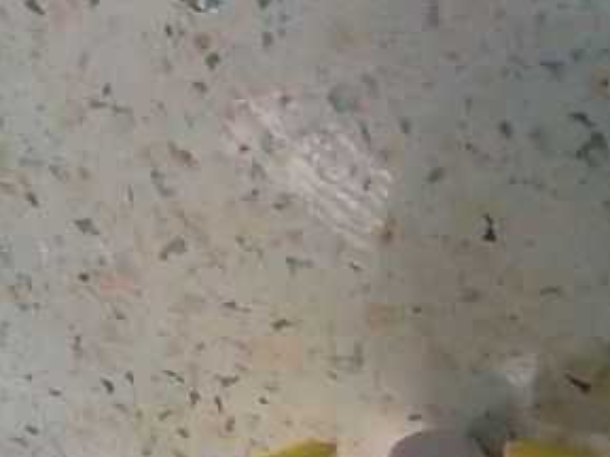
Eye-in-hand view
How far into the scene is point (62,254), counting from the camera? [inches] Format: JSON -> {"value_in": 4.8}
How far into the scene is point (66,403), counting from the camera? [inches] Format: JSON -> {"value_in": 5.3}
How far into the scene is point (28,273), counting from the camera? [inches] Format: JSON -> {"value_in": 5.0}
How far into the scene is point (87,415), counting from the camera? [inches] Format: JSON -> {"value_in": 5.3}
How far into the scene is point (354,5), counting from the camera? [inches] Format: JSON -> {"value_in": 3.4}
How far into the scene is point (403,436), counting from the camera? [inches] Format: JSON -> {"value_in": 4.3}
